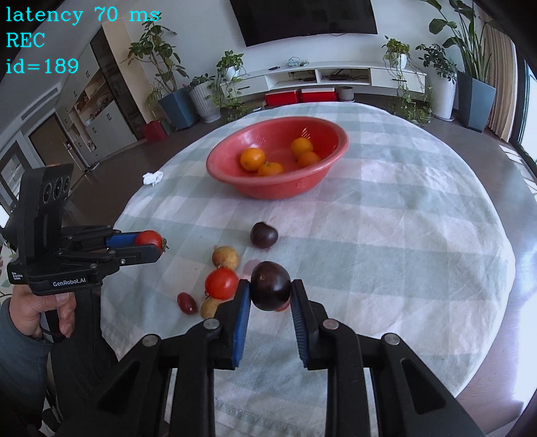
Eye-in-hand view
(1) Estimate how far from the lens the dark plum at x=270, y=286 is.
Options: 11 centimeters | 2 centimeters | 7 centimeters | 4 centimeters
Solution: 11 centimeters
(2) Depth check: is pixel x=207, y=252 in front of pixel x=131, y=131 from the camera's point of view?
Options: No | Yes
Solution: Yes
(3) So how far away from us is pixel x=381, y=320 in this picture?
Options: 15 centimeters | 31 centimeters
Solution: 15 centimeters
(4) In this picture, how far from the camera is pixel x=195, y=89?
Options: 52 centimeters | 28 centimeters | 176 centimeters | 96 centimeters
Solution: 176 centimeters
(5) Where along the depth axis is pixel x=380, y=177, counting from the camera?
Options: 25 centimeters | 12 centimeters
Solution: 25 centimeters
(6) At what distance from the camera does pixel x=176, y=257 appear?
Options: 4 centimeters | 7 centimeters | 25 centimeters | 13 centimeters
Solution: 25 centimeters
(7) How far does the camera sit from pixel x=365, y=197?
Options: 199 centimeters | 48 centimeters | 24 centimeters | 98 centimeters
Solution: 24 centimeters
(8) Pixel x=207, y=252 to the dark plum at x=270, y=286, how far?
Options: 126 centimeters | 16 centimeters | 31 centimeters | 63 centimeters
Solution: 16 centimeters
